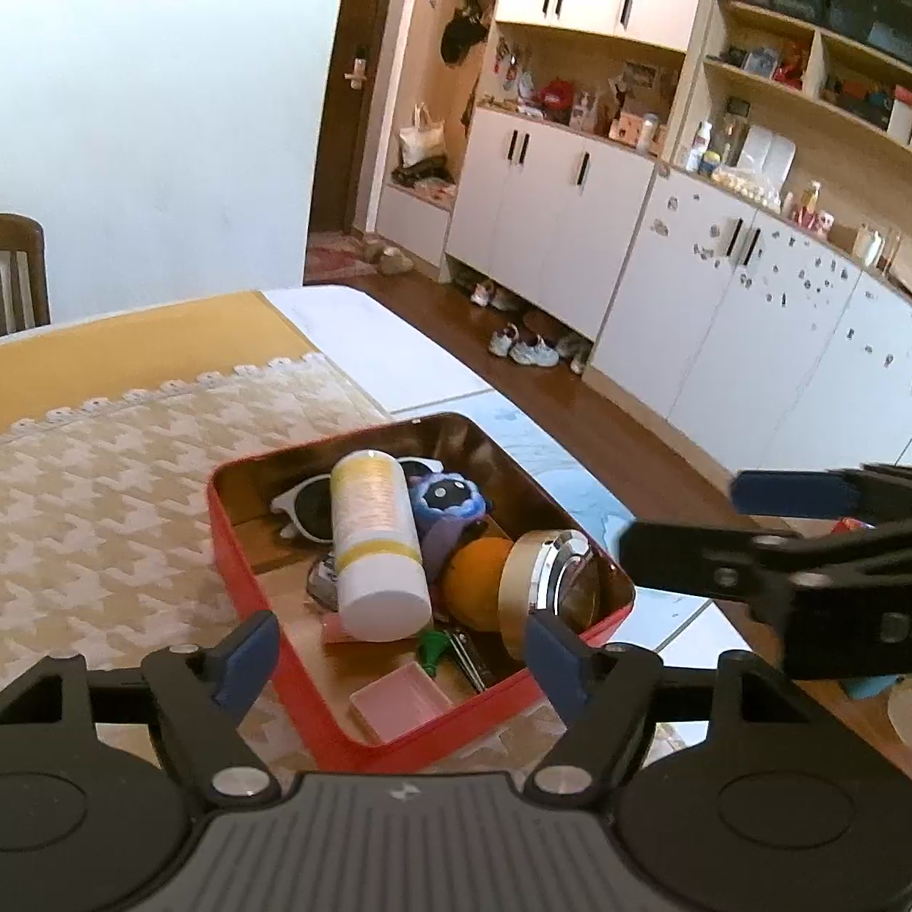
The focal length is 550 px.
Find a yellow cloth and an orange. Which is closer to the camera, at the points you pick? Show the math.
Yellow cloth: at (64, 374), depth ≈ 43.5 cm
Orange: at (473, 583), depth ≈ 28.3 cm
Depths: 28.3 < 43.5
Answer: orange
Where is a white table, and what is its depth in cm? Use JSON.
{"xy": [402, 348], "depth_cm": 56.4}
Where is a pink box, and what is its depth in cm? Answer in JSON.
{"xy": [402, 696], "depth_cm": 25.8}
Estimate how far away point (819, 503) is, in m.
0.15
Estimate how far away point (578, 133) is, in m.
1.75
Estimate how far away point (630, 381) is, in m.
1.97
